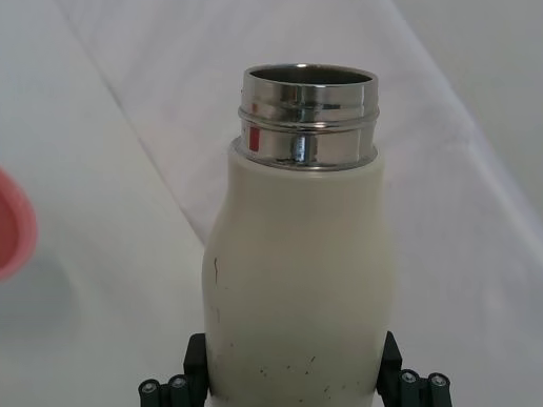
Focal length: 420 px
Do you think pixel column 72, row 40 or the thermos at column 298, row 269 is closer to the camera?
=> Of pixel column 72, row 40 and the thermos at column 298, row 269, the shallower in depth is the thermos at column 298, row 269.
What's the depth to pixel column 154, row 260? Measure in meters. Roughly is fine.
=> Pixel column 154, row 260 sits 0.38 meters from the camera.
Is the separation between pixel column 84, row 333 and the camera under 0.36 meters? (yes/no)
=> Yes.
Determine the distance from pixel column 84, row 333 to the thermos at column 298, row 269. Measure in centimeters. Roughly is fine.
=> From pixel column 84, row 333 to the thermos at column 298, row 269 it is 22 centimeters.
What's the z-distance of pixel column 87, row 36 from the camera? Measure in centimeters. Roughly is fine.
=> The camera is separated from pixel column 87, row 36 by 48 centimeters.
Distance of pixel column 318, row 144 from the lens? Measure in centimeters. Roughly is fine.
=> The depth of pixel column 318, row 144 is 11 centimeters.
